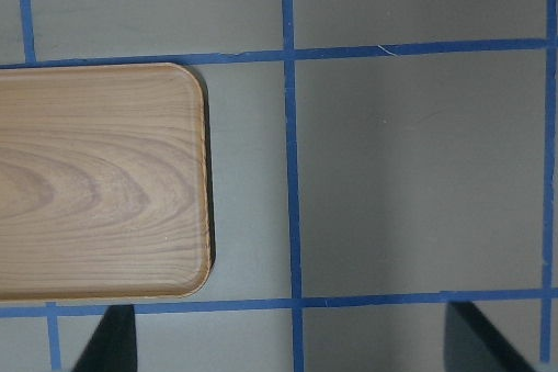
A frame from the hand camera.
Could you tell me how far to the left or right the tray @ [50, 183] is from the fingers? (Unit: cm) 20.4 cm to the left
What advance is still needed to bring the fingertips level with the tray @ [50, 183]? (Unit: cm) 32.8 cm
